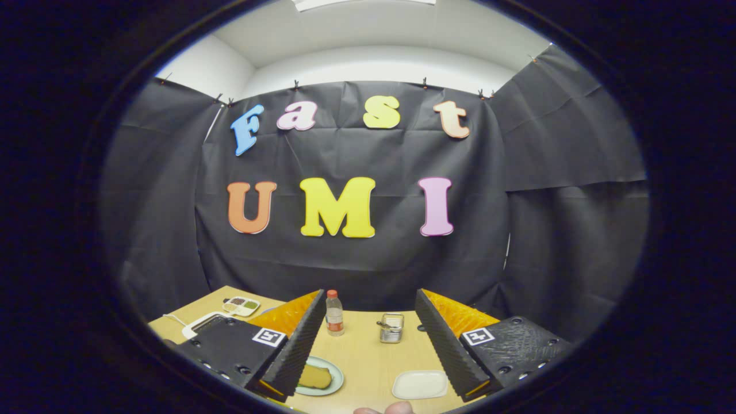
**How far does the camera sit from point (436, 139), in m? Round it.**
0.84

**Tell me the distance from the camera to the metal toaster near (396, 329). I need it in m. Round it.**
0.50

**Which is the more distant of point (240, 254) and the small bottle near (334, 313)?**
point (240, 254)

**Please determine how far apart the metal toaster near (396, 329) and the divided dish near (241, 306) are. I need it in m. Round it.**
0.68

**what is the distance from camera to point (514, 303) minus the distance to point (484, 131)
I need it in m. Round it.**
-0.19

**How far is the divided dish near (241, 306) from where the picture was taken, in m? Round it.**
0.56

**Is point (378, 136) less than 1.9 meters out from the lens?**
yes

